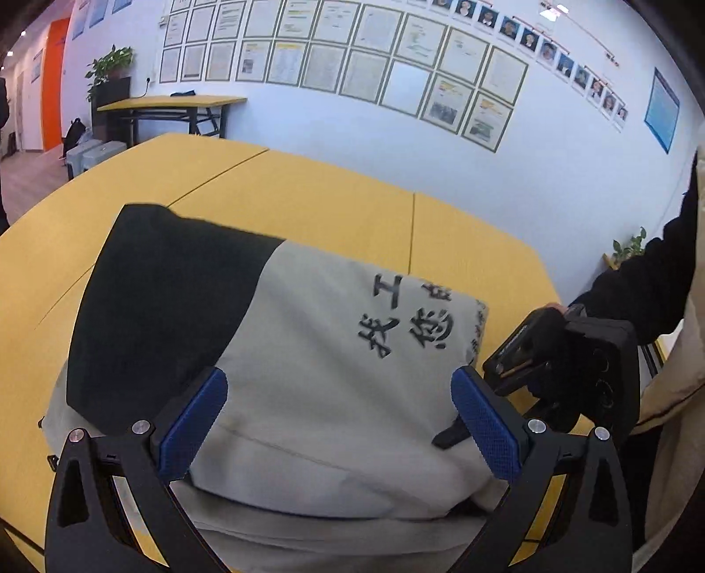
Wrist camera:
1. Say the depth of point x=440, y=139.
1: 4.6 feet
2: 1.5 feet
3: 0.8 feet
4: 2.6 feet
1
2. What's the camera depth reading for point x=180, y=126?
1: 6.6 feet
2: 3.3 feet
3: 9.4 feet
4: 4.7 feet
4
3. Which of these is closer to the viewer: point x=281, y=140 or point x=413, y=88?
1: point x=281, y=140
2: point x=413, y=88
2
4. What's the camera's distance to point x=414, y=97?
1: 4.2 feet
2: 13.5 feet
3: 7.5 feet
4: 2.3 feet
1
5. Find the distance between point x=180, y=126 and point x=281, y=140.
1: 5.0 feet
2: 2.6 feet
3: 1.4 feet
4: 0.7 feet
2
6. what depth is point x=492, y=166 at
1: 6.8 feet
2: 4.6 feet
2
